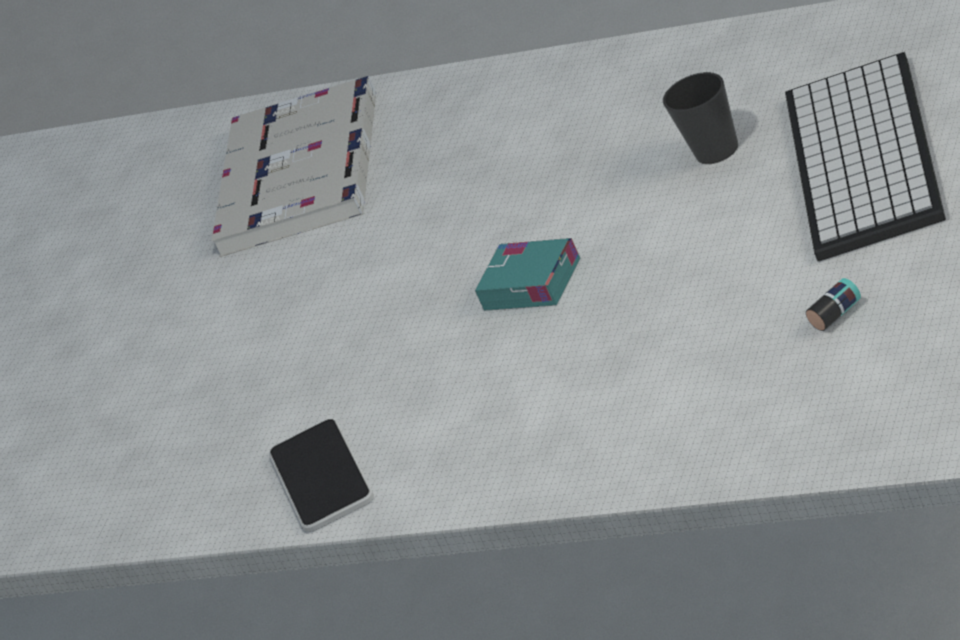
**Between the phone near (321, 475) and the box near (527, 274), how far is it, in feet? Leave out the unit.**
1

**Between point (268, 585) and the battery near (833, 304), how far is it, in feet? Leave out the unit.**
5

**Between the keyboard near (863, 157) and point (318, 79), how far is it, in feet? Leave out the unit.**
7

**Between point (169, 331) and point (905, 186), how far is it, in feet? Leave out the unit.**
3

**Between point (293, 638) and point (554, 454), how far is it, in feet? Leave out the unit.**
4

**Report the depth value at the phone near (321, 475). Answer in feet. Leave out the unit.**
12

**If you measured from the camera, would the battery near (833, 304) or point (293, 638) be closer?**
battery near (833, 304)

